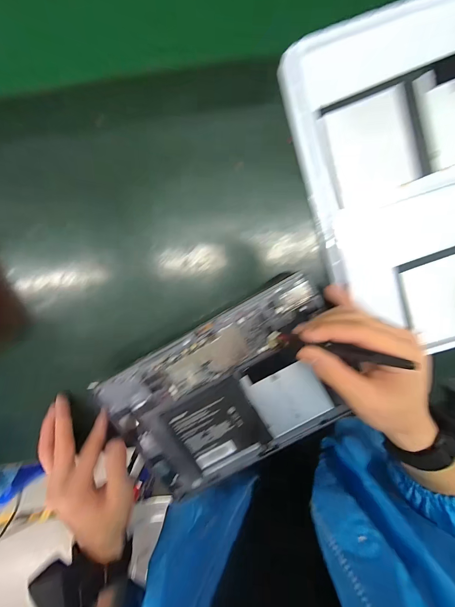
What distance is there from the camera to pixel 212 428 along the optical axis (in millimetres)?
302

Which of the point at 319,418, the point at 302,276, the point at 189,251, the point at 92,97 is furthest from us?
the point at 189,251

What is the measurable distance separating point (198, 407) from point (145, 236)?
35.5 centimetres

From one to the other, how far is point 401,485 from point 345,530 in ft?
0.37

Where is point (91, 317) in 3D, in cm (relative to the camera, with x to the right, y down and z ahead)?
(-14.4, 1.6, 29.4)

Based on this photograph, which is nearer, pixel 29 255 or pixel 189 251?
pixel 29 255

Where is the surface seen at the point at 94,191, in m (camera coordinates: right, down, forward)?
(-0.205, -0.174, 0.434)

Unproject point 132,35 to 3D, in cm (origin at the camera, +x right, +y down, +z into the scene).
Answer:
(-18.2, -51.8, 54.1)

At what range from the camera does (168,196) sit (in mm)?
520

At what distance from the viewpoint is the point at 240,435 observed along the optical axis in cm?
30.2

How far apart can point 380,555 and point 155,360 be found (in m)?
0.25

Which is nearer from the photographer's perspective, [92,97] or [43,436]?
[43,436]

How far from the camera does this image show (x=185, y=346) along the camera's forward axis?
0.943 feet

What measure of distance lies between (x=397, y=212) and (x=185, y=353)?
0.865ft

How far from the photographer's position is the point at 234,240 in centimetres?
60.7

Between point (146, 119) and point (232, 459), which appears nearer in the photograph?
point (232, 459)

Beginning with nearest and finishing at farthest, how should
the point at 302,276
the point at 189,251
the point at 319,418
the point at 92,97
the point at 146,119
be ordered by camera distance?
the point at 302,276 < the point at 319,418 < the point at 92,97 < the point at 146,119 < the point at 189,251

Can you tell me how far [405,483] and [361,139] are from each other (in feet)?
1.15

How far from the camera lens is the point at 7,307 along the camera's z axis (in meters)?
0.36

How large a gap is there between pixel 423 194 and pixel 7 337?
1.744 feet

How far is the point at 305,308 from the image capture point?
27.6cm

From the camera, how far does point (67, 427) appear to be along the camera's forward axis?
0.31 meters

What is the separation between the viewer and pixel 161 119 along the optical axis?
45.8 cm
